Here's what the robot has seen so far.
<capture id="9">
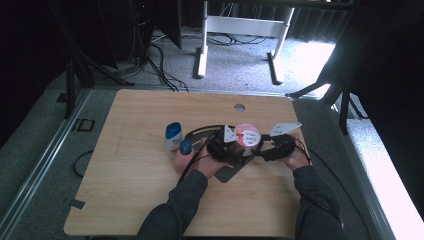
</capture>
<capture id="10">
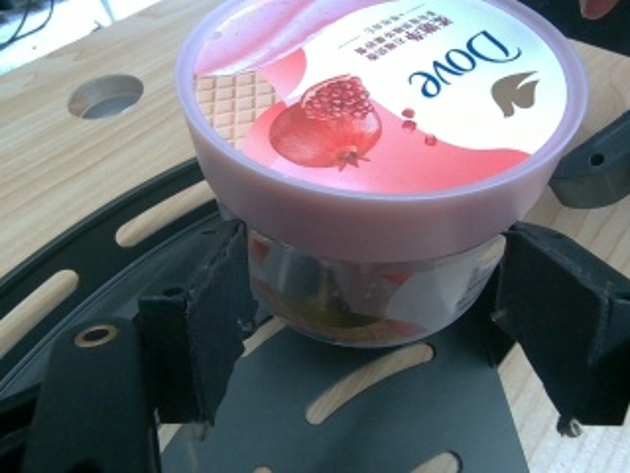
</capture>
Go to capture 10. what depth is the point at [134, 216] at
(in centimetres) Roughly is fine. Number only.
19

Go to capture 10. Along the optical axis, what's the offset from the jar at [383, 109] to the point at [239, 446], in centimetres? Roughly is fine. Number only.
7

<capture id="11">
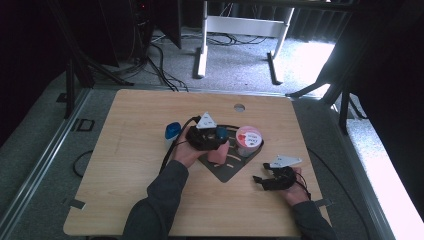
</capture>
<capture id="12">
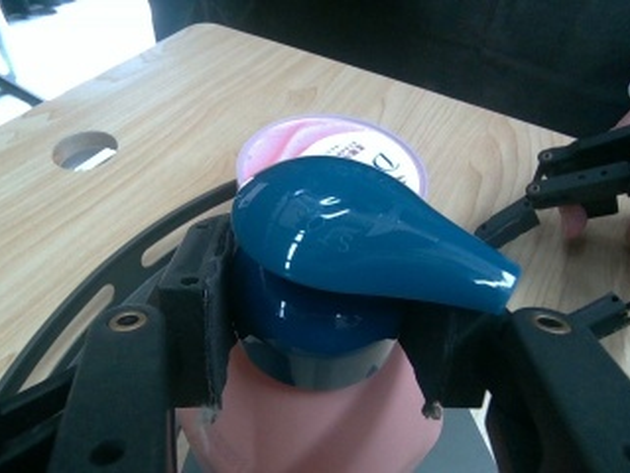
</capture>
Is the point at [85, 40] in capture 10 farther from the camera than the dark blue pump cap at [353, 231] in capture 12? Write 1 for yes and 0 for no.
1

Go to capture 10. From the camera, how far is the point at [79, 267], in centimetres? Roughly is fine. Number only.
18

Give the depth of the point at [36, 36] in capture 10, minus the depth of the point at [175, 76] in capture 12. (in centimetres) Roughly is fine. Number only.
124

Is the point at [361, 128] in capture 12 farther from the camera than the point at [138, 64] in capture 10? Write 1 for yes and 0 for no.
0

